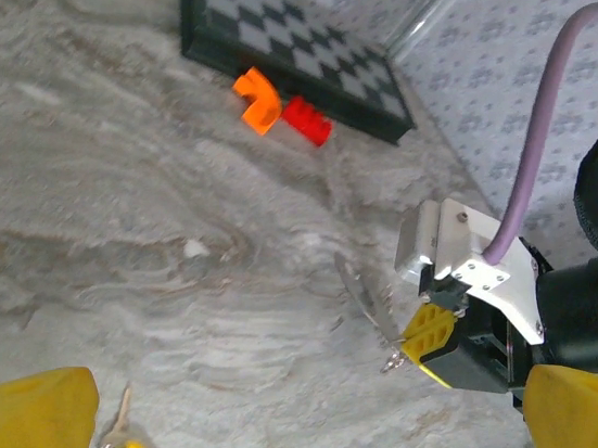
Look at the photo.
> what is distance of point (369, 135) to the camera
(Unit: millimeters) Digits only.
640
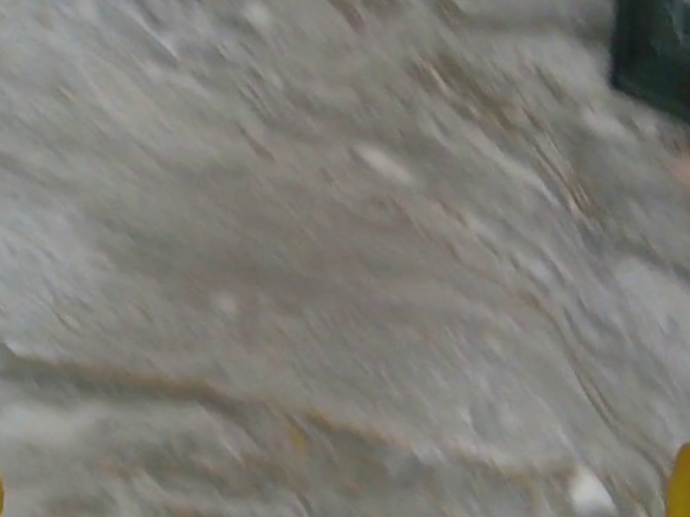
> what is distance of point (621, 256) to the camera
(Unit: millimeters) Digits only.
364
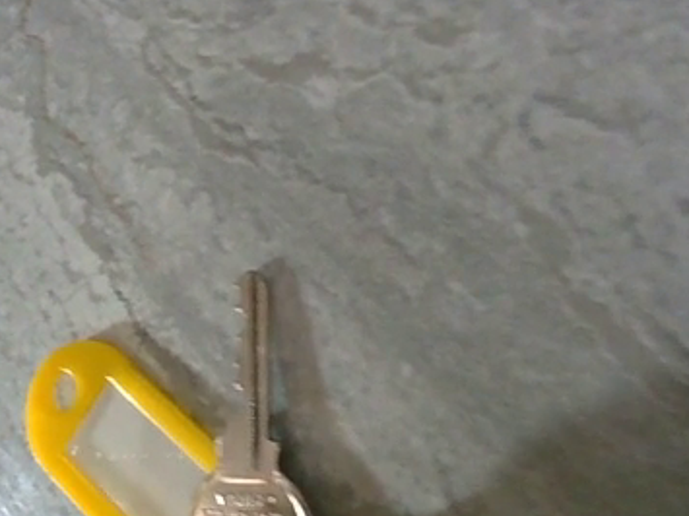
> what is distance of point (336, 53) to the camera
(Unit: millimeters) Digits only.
97
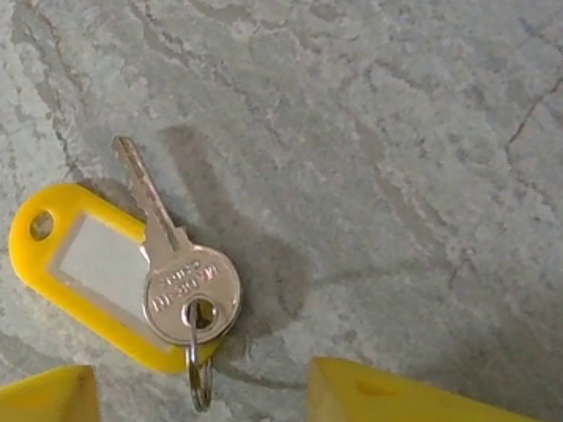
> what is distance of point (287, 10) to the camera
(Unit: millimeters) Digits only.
119
